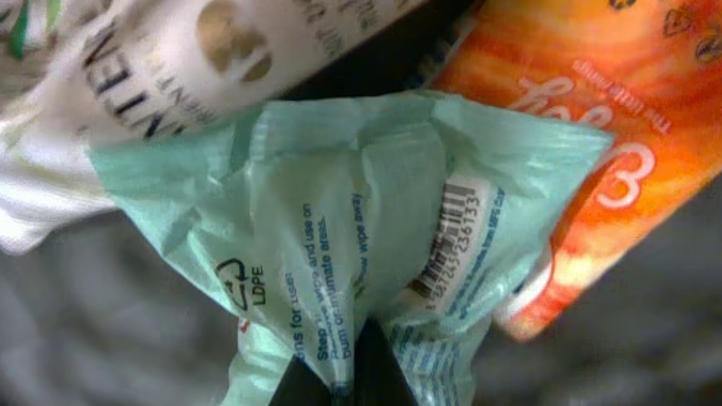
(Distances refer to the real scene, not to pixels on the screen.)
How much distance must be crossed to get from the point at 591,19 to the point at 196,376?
0.130 meters

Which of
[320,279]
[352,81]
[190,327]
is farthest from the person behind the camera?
[190,327]

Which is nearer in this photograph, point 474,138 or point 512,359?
point 474,138

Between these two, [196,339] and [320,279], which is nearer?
[320,279]

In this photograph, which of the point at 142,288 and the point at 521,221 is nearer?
the point at 521,221

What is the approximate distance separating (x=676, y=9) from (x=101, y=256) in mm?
138

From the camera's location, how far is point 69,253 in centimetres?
12.1

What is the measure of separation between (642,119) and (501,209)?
3.1cm

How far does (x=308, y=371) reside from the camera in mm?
75

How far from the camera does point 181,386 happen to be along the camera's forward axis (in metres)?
0.135

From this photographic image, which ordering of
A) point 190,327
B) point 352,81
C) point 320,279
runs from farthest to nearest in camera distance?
point 190,327, point 352,81, point 320,279

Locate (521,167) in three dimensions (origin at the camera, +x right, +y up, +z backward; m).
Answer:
(0.030, 0.007, -0.090)

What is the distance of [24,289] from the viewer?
0.123 metres

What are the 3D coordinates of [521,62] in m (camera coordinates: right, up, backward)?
(0.031, 0.027, -0.091)

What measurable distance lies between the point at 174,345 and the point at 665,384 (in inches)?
5.48

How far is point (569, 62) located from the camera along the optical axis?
0.088 m

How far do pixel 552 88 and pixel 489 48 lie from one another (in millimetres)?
14

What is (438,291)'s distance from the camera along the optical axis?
93 millimetres

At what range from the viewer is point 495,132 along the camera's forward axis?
0.089 m

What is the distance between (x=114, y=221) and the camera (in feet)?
0.389

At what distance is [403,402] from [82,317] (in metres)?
0.101

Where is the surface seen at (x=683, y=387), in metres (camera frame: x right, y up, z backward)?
(0.092, -0.053, -0.139)

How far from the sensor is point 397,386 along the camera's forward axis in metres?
0.072
